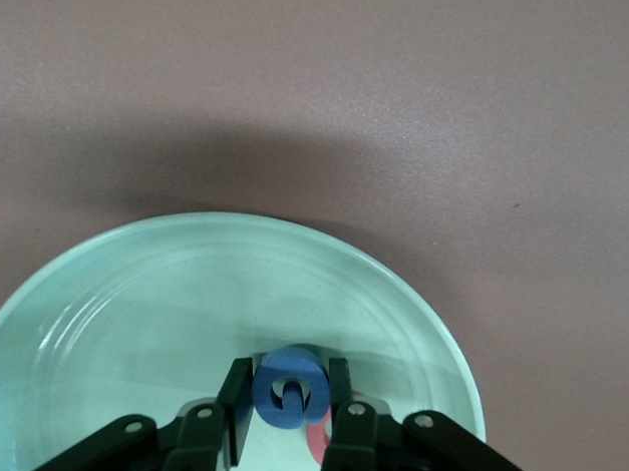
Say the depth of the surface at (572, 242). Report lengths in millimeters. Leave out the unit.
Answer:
155
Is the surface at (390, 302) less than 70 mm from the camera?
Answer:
Nope
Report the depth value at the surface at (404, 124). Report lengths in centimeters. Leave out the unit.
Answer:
14.6
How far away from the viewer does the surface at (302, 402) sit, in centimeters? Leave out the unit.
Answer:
14.5
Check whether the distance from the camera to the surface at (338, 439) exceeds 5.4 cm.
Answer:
Yep
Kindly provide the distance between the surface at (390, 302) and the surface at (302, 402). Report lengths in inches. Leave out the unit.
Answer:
2.0
